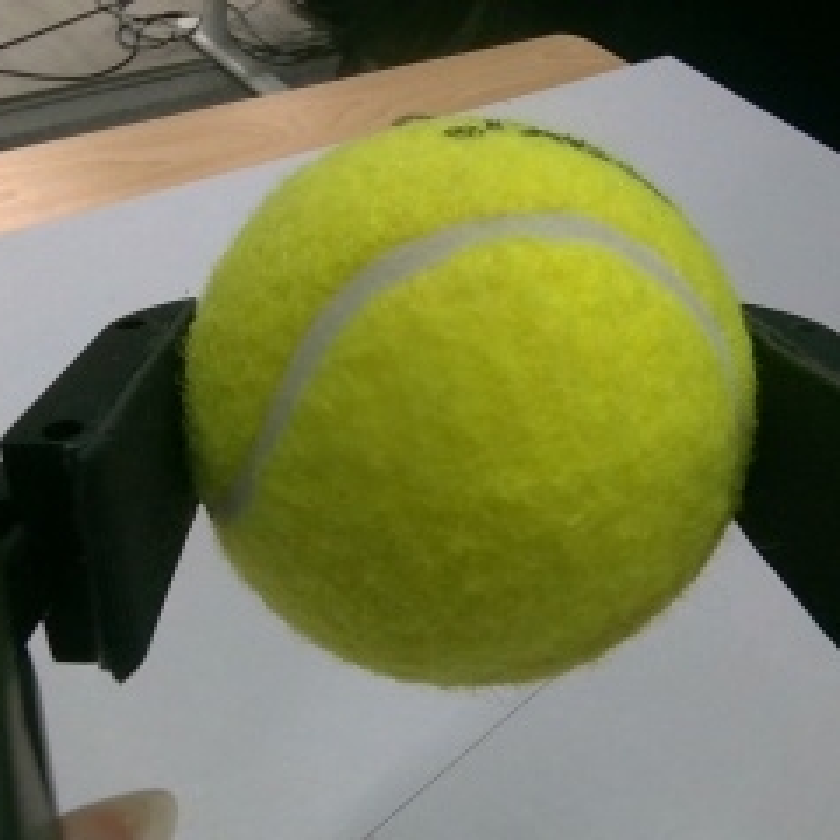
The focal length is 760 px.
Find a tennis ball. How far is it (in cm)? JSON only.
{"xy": [474, 372], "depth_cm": 6.0}
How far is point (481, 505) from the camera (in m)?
0.061
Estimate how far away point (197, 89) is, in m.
1.924
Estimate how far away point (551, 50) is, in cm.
65.5
